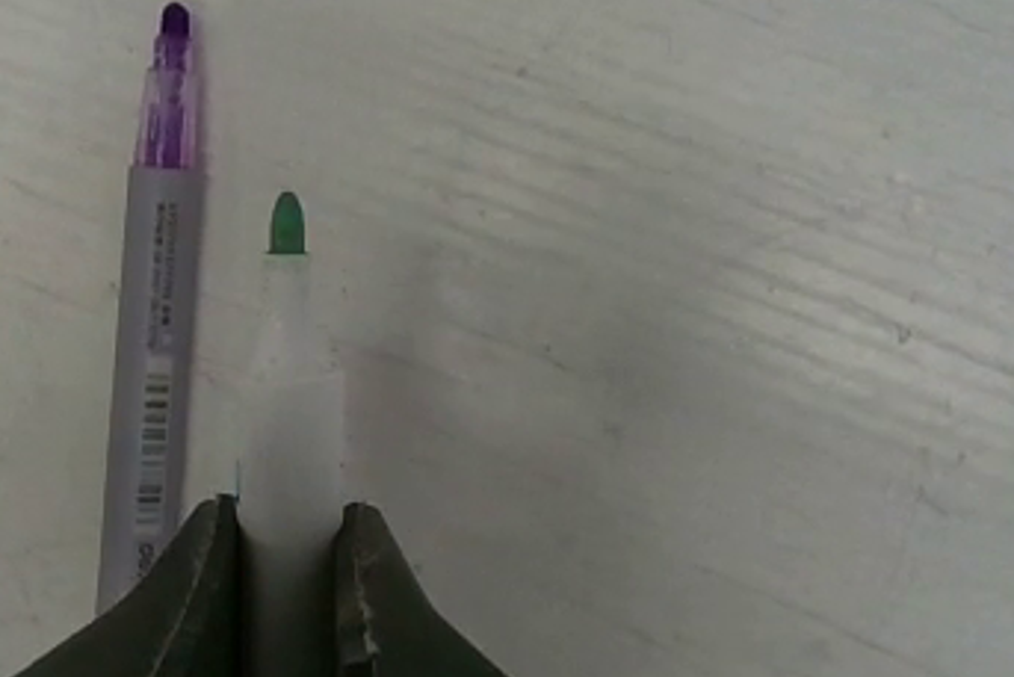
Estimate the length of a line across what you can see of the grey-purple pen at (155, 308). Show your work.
Real span ≈ 1.2 cm
Edge pixels: (120, 306), (194, 311)
Span in the image = √((194 − 120)² + (311 − 306)²) = 74 px
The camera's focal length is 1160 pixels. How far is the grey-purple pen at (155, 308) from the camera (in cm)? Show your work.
Depth = focal length × real span ÷ span in the image = 1160 × 1.2 ÷ 74 = 18.8 cm
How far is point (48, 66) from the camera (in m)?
0.192
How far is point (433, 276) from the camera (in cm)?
18.1
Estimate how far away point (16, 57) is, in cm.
19.3
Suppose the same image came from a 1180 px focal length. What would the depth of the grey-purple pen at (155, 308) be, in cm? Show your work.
Depth = focal length × real span ÷ span in the image = 1180 × 1.2 ÷ 74 = 19.1 cm
